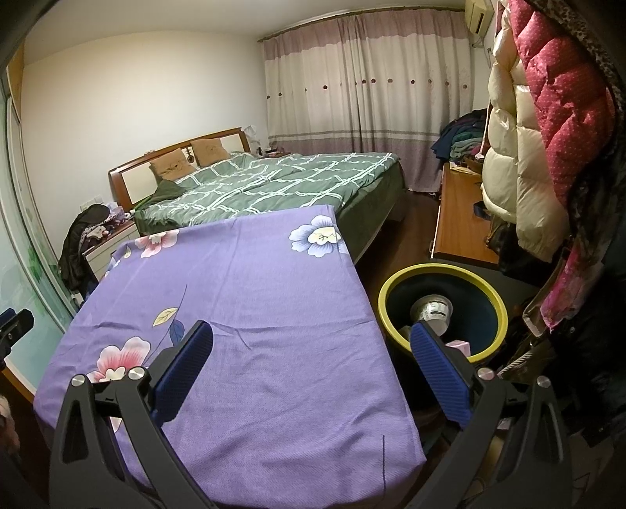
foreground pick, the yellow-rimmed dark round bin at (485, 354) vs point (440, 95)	the yellow-rimmed dark round bin at (485, 354)
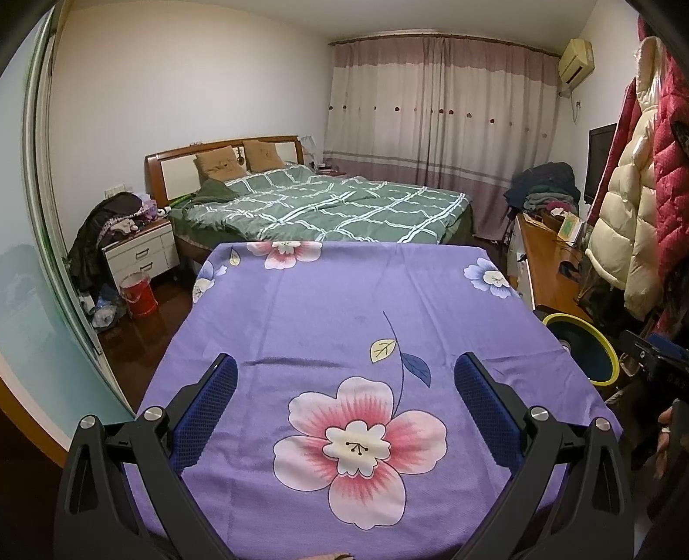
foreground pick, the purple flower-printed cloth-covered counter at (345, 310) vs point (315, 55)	the purple flower-printed cloth-covered counter at (345, 310)
